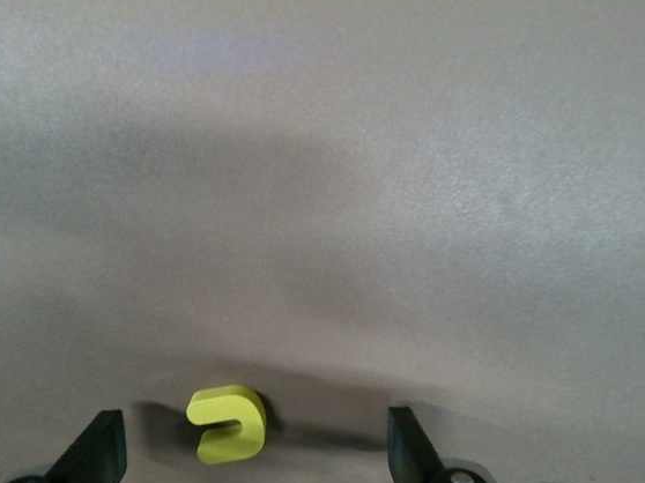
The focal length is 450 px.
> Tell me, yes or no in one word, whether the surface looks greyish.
Yes
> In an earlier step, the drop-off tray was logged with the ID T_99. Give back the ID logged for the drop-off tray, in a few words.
Tray ID T_99
> Measure the sideways offset of the yellow hook-shaped letter located at <251, 426> from the jaws. Reply in plain English.
Roughly 0.1 cm left for the yellow hook-shaped letter located at <251, 426>.
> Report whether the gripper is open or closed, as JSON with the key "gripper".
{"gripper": "open"}
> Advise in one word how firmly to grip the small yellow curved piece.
Gently
